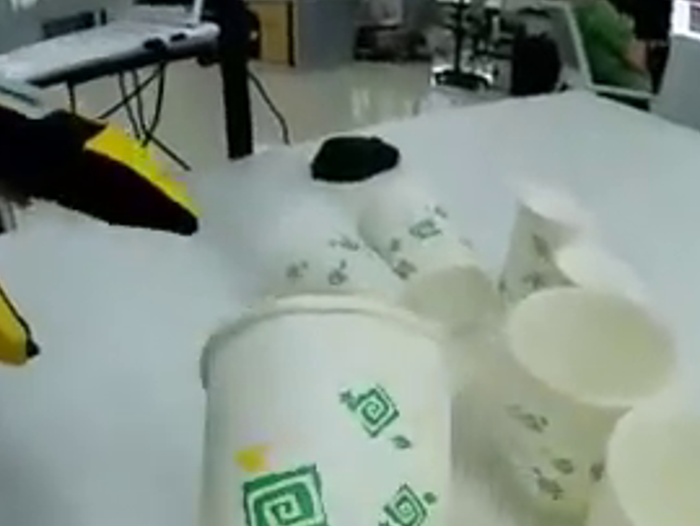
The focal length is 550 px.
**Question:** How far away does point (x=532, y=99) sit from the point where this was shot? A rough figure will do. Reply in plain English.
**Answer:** In this image, the depth of point (x=532, y=99) is roughly 0.95 m.

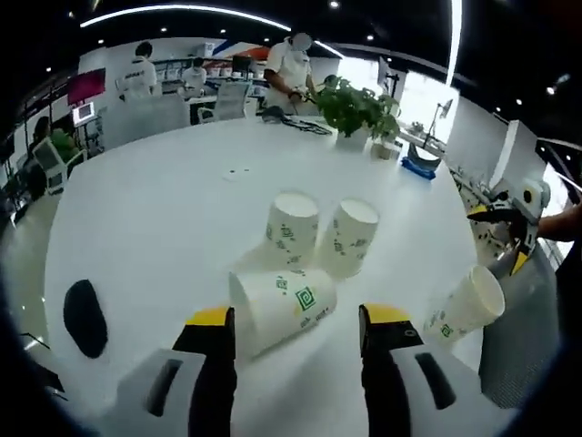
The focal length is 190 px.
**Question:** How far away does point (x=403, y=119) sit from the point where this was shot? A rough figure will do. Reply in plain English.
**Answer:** In this image, the depth of point (x=403, y=119) is roughly 4.33 m.

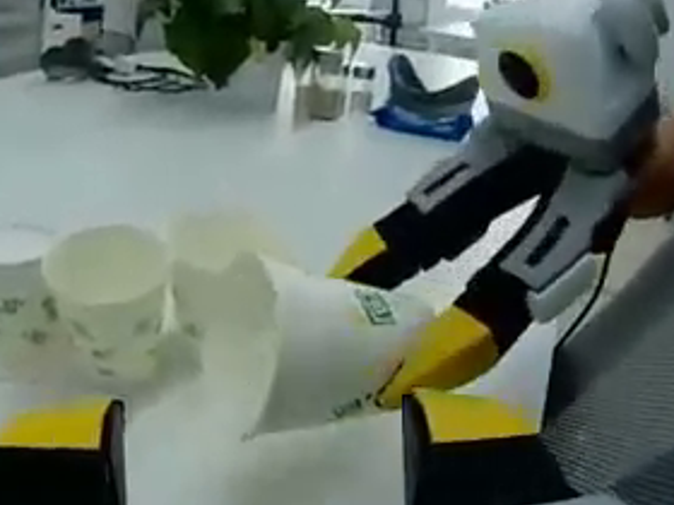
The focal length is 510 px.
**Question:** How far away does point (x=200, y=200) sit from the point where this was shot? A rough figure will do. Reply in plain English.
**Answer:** In this image, the depth of point (x=200, y=200) is roughly 0.54 m.

